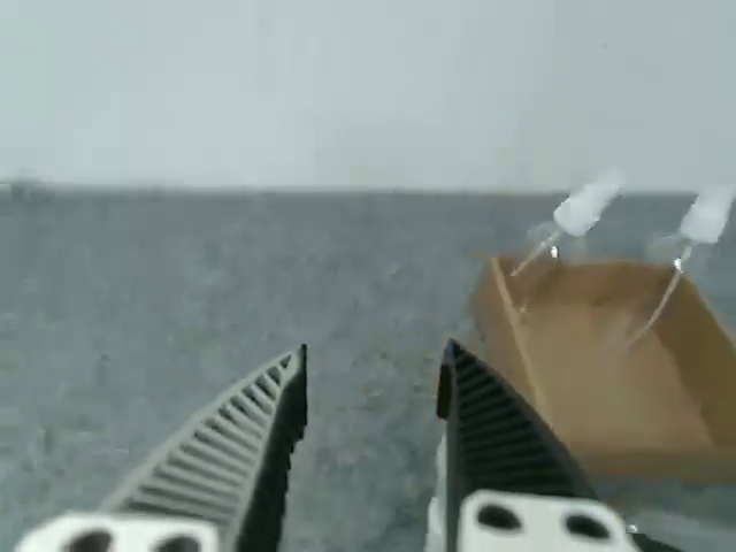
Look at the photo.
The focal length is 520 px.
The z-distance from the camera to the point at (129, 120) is 0.549 m.
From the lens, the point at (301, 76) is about 0.531 m away.
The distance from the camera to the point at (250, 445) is 0.092 m.
